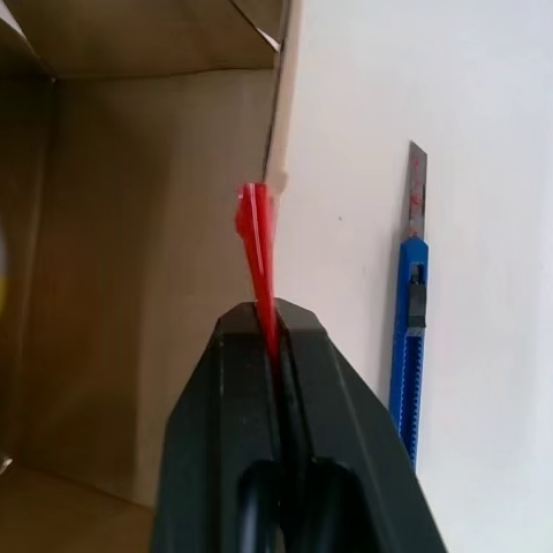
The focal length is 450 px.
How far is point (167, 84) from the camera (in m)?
0.179
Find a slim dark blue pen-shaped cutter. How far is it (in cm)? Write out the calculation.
Location: (408, 348)
Edge pixels: (396, 304), (425, 306)
Apparent size = √((425 - 396)² + (306 - 304)²) = 29 px
True size ≈ 1.2 cm
Distance = focal length × true size / apparent size = 450 × 1.2 / 29 = 18.6 cm
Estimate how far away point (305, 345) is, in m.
0.071
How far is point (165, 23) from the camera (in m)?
0.148
